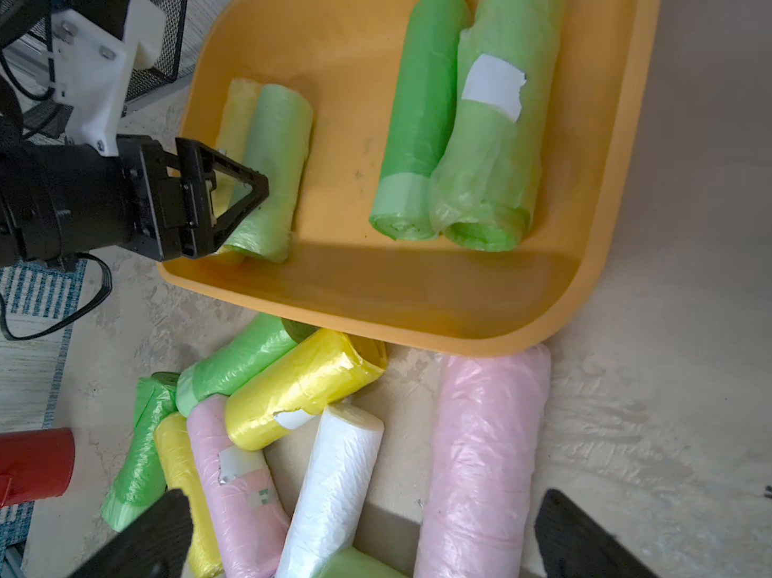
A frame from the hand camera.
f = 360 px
- Should the photographer's focus distance for the pink roll at <494, 392> be set farther or nearer compared with that for the light green roll at <282, 117>?
= nearer
- In a depth image where larger numbers mean farther from the camera, which would have the smaller value, the pink roll at <494, 392> or the light green roll at <282, 117>?
= the pink roll
- If I put my fingers on the left side of the light green roll at <282, 117>, from the camera's view, are they between the light green roll at <282, 117> and the pink roll at <494, 392>?
= no
- Loading items starting from the right side of the image, is the light green roll at <282, 117> loaded after or before the pink roll at <494, 392>?
= after
